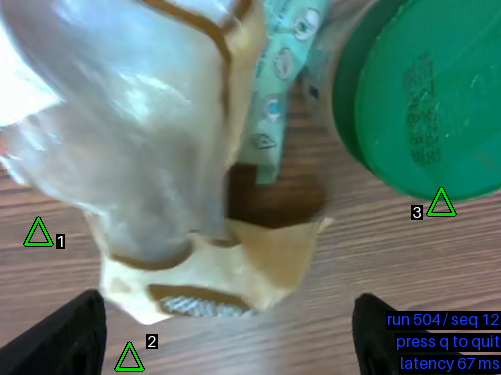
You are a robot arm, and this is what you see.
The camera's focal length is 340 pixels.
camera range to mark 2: 24.7 centimeters
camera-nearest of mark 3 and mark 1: mark 3
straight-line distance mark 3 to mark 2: 23.7 centimeters
